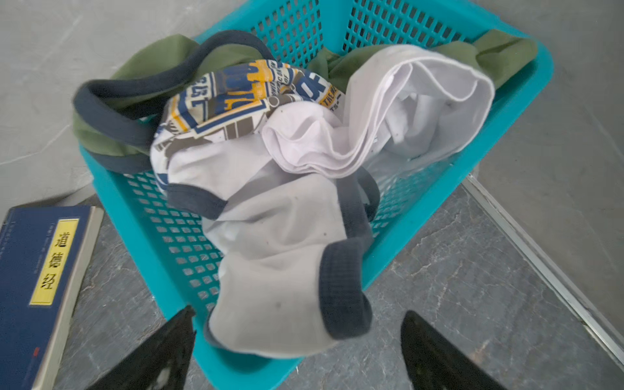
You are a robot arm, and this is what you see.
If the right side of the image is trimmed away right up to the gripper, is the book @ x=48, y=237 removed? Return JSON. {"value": "no"}
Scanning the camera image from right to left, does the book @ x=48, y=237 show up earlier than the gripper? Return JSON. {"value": "no"}
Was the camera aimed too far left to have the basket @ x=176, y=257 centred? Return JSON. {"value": "no"}
